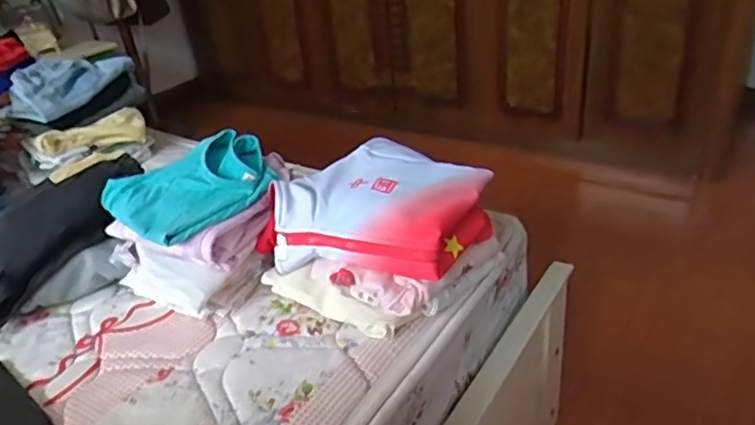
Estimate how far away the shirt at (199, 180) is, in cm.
82.5
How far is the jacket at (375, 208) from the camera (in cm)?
83.2
